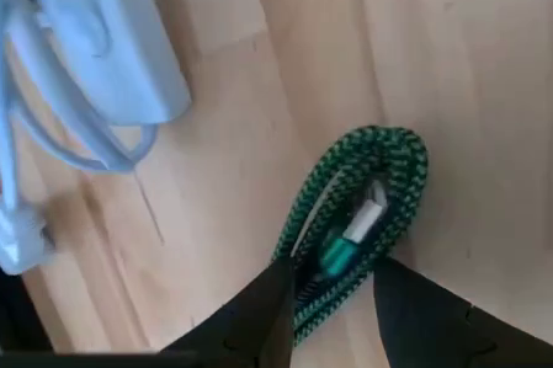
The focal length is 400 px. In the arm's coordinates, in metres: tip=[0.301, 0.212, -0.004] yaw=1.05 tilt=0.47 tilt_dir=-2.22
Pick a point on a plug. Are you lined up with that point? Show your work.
Plug: pixel (366, 220)
Where the gripper would land: (338, 277)
Gap right in the image ≈ 0.008 m
Gap up in the image ≈ 0.018 m
Image right, in the arm's axes = (cos(yaw), sin(yaw)) = (cos(1.05), sin(1.05)) = (0.498, 0.867)
Image up, in the arm's axes = (-sin(yaw), cos(yaw)) = (-0.867, 0.498)
Move = gap right × image right + gap up × image up = 0.008 × (0.498, 0.867) + 0.018 × (-0.867, 0.498) = (-0.012, 0.016) m
Target = tip + move = (0.301, 0.212) + (-0.012, 0.016) = (0.289, 0.228) m
Distance to move = √((-0.012)² + 0.016²) = 0.02000 m
Lined up (within 0.02 m)? 0.02000 ≥ 0.02, so no
